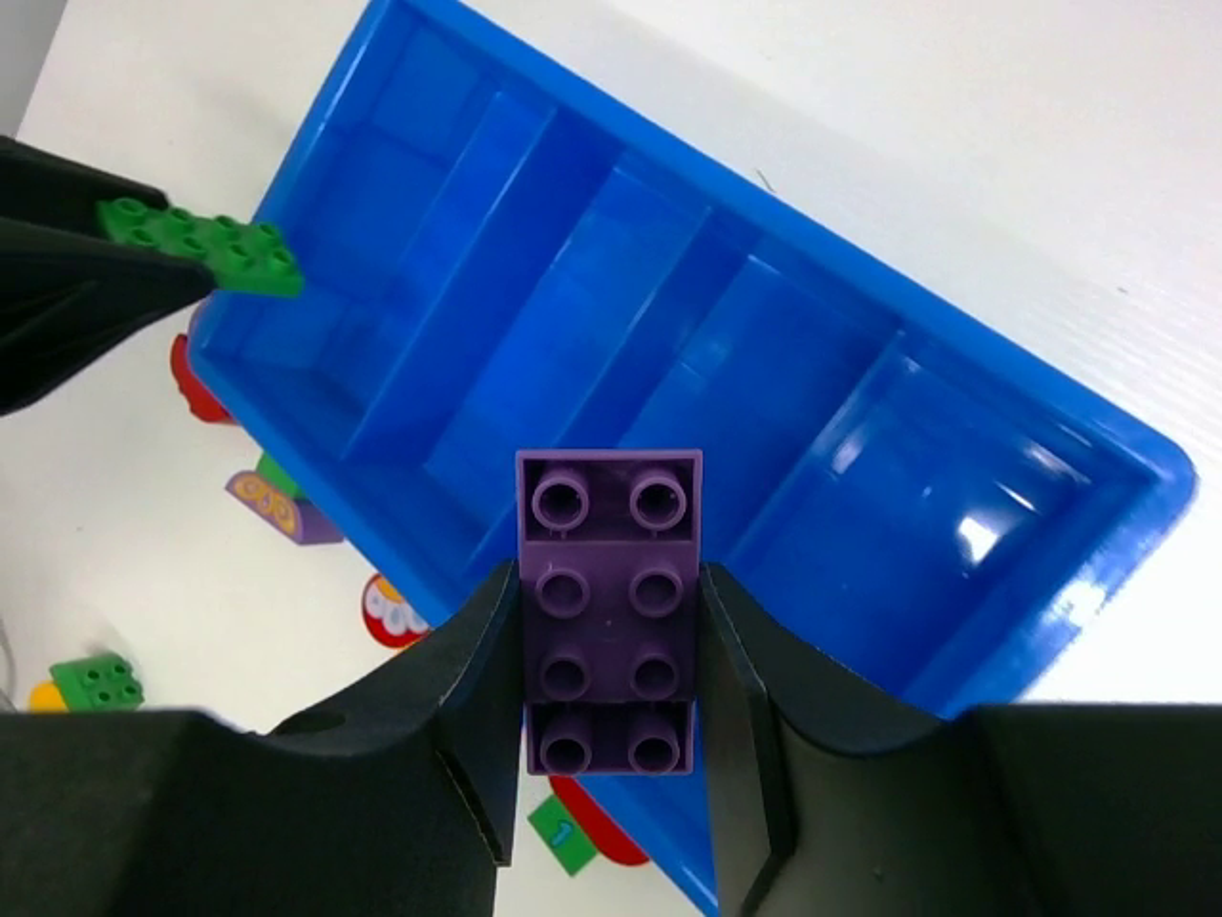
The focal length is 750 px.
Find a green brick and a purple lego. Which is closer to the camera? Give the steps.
Green brick: pixel (548, 820), depth ~ 32.7 cm
Purple lego: pixel (608, 516), depth ~ 12.9 cm
Compare the depths: 12.9 < 32.7
Closer: purple lego
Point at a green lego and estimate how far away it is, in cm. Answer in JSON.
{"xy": [249, 258], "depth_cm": 27.8}
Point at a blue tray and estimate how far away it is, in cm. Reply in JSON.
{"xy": [537, 276], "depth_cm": 35.8}
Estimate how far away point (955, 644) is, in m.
0.278
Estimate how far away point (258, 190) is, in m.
0.448
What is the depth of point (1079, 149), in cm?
27.9
